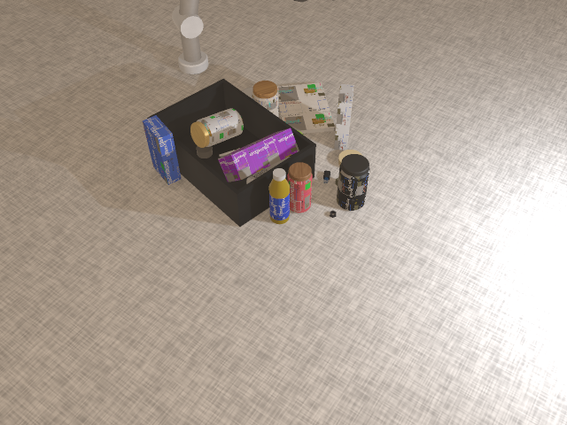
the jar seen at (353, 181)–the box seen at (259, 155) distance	0.24 meters
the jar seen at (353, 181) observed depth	1.37 meters
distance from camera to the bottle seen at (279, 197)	1.36 meters
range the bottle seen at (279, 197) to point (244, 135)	0.36 meters
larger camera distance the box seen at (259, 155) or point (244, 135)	point (244, 135)
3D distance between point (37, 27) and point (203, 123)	0.94 meters
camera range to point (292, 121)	1.67 meters
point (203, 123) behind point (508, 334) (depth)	0.31 meters
